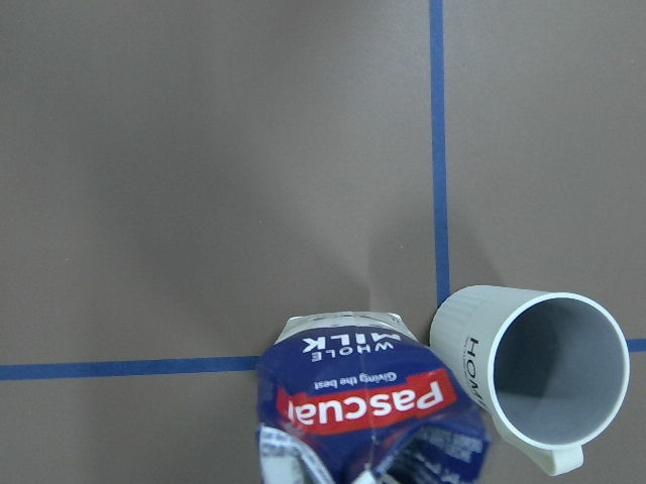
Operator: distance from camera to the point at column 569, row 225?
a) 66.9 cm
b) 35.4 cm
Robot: b
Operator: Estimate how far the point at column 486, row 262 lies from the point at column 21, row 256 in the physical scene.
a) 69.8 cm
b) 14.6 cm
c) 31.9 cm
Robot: c
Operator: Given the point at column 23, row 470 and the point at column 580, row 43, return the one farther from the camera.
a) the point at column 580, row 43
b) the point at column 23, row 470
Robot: a
